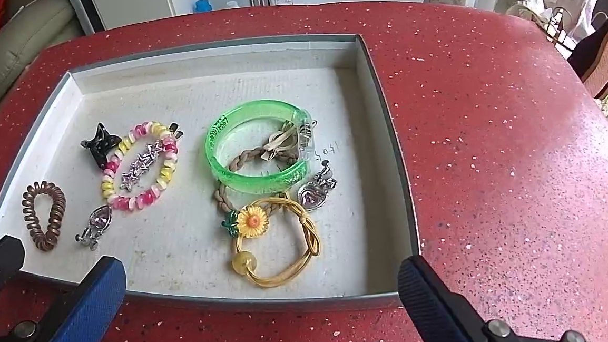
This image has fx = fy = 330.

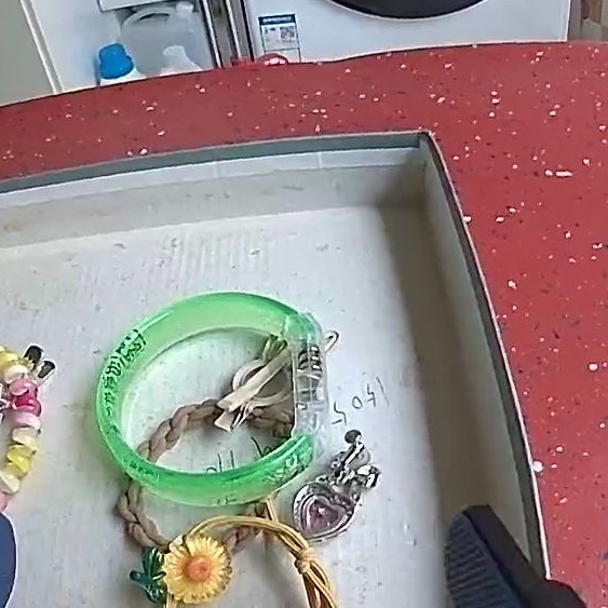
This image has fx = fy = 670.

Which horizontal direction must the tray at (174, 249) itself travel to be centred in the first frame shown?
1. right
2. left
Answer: 1
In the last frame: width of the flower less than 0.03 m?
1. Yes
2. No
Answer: 1
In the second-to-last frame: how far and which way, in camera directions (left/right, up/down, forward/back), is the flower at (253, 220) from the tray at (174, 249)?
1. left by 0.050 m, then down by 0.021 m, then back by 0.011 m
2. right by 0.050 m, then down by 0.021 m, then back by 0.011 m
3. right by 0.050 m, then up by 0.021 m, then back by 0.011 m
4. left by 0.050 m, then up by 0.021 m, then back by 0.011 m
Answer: 3
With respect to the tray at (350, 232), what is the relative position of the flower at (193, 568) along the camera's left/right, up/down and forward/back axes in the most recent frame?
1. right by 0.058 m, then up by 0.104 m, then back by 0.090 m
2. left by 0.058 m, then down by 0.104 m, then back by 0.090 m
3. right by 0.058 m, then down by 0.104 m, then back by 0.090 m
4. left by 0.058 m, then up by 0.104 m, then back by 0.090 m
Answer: 2
